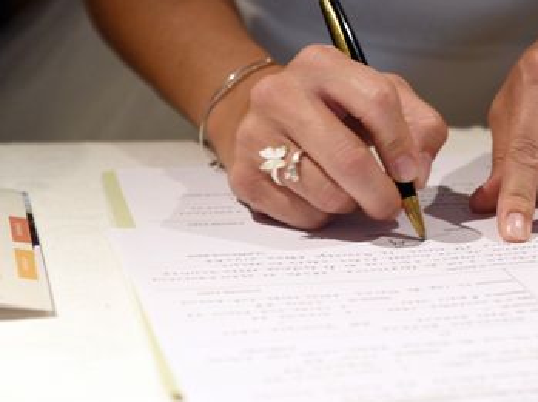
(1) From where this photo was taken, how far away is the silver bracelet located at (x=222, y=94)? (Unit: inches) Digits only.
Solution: 45.3
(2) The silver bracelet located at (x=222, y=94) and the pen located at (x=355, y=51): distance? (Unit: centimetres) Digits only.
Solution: 8.7
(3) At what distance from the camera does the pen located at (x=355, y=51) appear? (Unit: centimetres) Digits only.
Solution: 109.9
